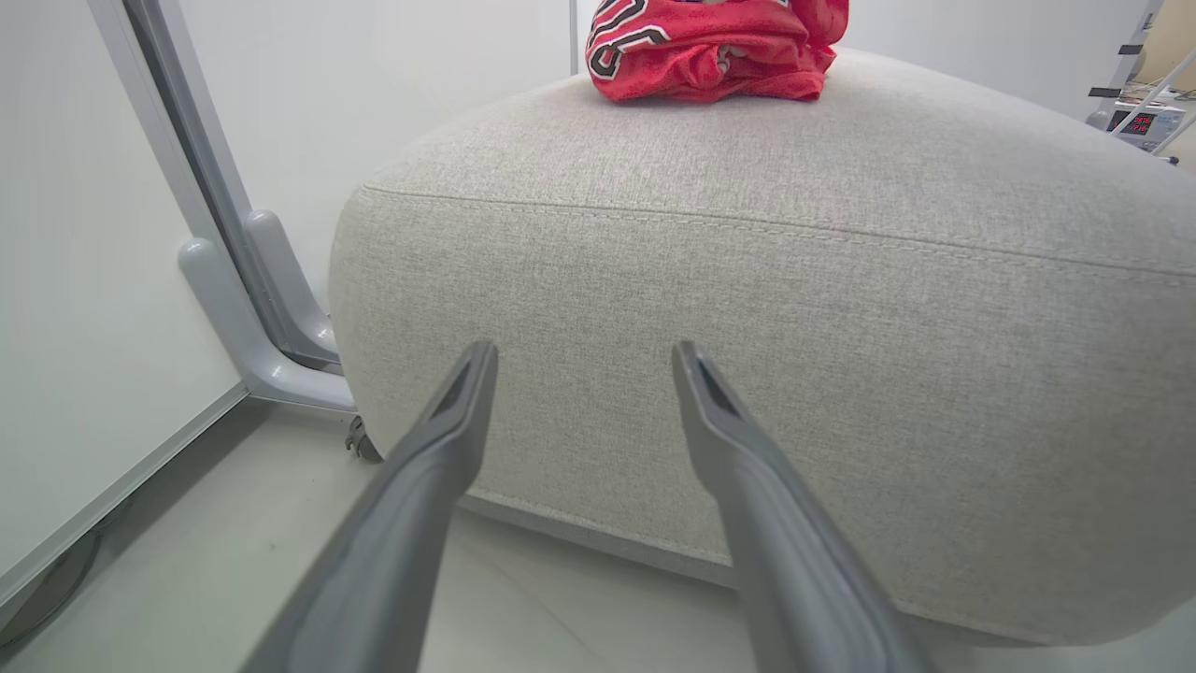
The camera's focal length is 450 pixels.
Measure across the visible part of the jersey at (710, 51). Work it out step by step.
Real span: about 17.0 cm
Opposite edges: (585, 51), (833, 51)
Span in pixels = 833 - 585 = 248 px
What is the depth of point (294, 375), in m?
0.504
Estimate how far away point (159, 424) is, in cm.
41.7
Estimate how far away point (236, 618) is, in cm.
36.0
